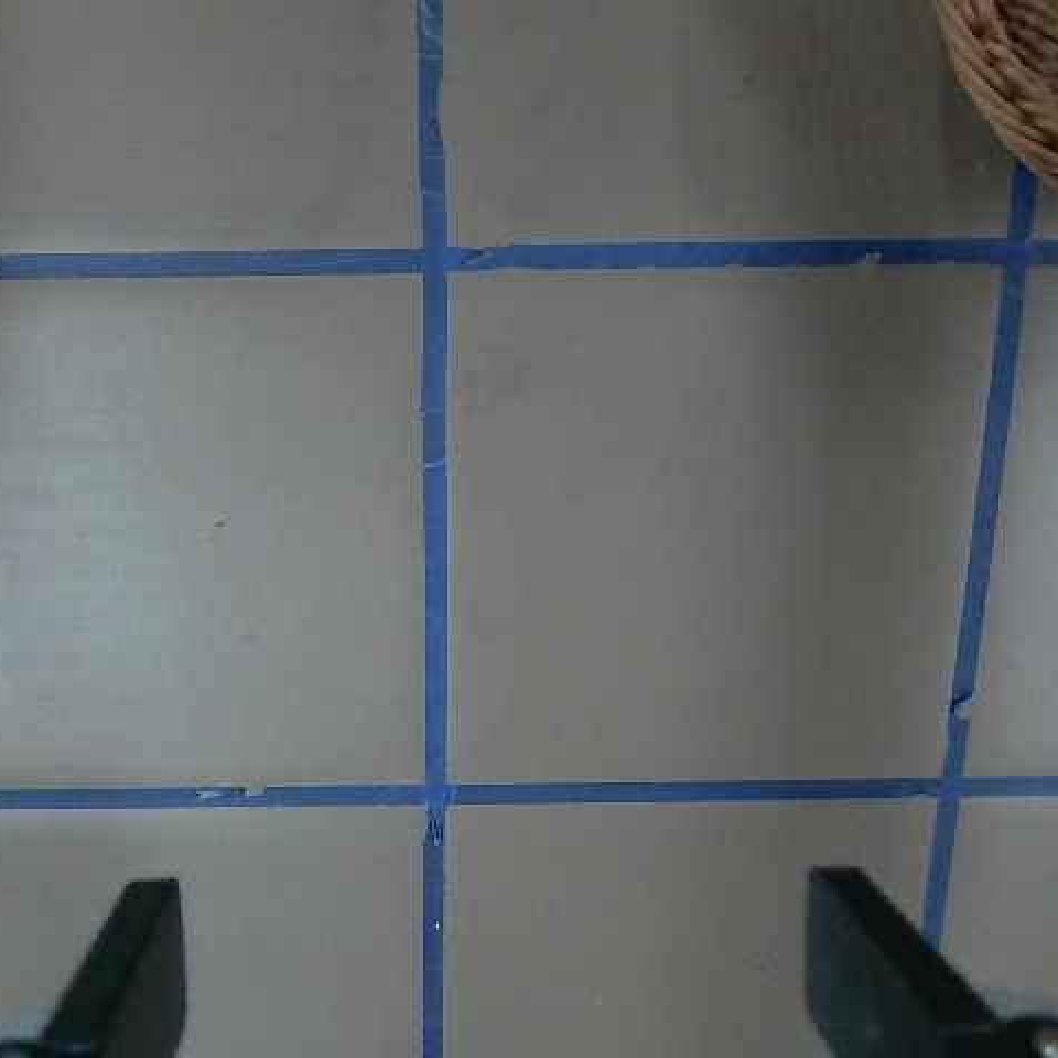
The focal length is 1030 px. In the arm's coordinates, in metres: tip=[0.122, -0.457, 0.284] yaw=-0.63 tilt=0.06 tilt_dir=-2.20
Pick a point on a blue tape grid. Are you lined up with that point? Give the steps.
Blue tape grid: at (433, 530)
Where the gripper would land: (441, 548)
Gap right in the image: about -0.004 m
Gap up in the image: about 0.008 m
Image right, in the arm's axes = (cos(yaw), sin(yaw)) = (cos(-0.63), sin(-0.63)) = (0.808, -0.589)
Image up, in the arm's axes = (-sin(yaw), cos(yaw)) = (0.589, 0.808)
Move = gap right * image right + gap up * image up = -0.004 * (0.808, -0.589) + 0.008 * (0.589, 0.808) = (0.001, 0.009) m
Target = tip + move = (0.122, -0.457) + (0.001, 0.009) = (0.123, -0.448) m
Distance to move = sqrt(0.001^2 + 0.009^2) = 0.009 m
Lined up (within 0.02 m)? 0.009 < 0.02, so yes
